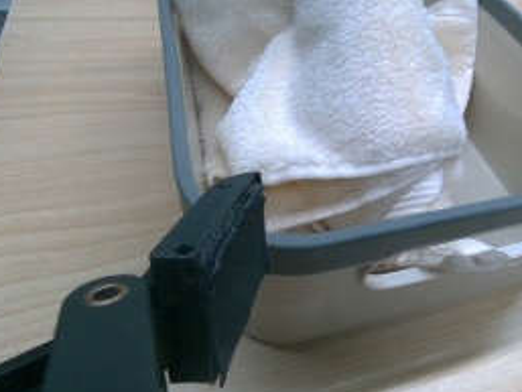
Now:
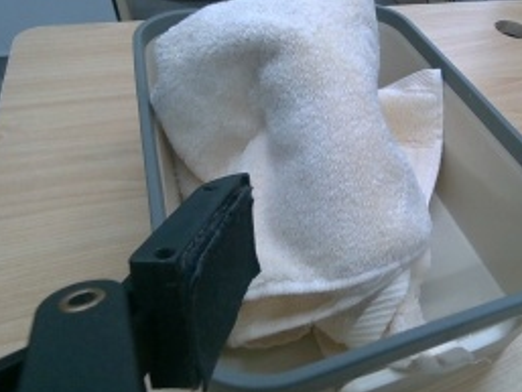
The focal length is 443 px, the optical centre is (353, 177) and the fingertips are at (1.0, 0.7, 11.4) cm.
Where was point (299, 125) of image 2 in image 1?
[332, 1]
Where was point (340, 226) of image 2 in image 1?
[373, 107]
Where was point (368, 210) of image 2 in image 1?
[405, 92]
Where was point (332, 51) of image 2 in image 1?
out of view
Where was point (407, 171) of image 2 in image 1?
[445, 66]
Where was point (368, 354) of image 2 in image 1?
[403, 227]
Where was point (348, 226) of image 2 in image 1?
[382, 107]
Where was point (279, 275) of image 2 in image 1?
[302, 159]
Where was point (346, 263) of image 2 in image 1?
[378, 146]
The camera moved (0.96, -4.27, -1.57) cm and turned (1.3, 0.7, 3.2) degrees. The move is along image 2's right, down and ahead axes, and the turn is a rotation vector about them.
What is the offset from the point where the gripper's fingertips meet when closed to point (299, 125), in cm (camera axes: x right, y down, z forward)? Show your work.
Match in image 1: (332, 1)
Lens distortion: small
Corrected for the turn = (332, 1) rotated by (-1.3, -0.7, -3.2) degrees = (317, 14)
Disparity in y = 14 - 125 = -111 px
Pixels from centre = 14 - 177 = -163 px
Depth = (focal length * move down - pixels from centre * move ahead) / disparity = (443 * (-4.27) - (-163) * (-1.57)) / (-111) = (-1891.61 - 255.91) / (-111) = -2147.52 / (-111) = 19.3 cm
Right of the camera = (x - centre x) * depth / focal length = (299 - 353) * 19.3 / 443 = -2.4 cm
Down from the camera = (y - centre y) * depth / focal length = (125 - 177) * 19.3 / 443 = -2.3 cm
From the fingertips = (right, down, depth) - fingertips = (-2.4, -2.3, 19.3) - (1.0, 0.7, 11.4) = (-3.4, -3.0, 7.9) cm
Would the fingertips close on that exact spot? no
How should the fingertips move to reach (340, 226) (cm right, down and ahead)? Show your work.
Match in image 1: (373, 107)
Lens distortion: small
Corrected for the turn = (373, 107) rotated by (-1.3, -0.7, -3.2) degrees = (364, 116)
Disparity in y = 116 - 226 = -110 px
Pixels from centre = 116 - 177 = -61 px
Depth = (focal length * move down - pixels from centre * move ahead) / disparity = (443 * (-4.27) - (-61) * (-1.57)) / (-110) = (-1891.61 - 95.77) / (-110) = -1987.38 / (-110) = 18.1 cm
Right of the camera = (x - centre x) * depth / focal length = (340 - 353) * 18.1 / 443 = -0.5 cm
Down from the camera = (y - centre y) * depth / focal length = (226 - 177) * 18.1 / 443 = 2.0 cm
From the fingertips = (right, down, depth) - fingertips = (-0.5, 2.0, 18.1) - (1.0, 0.7, 11.4) = (-1.5, 1.3, 6.7) cm
Would the fingertips close on that exact spot? no
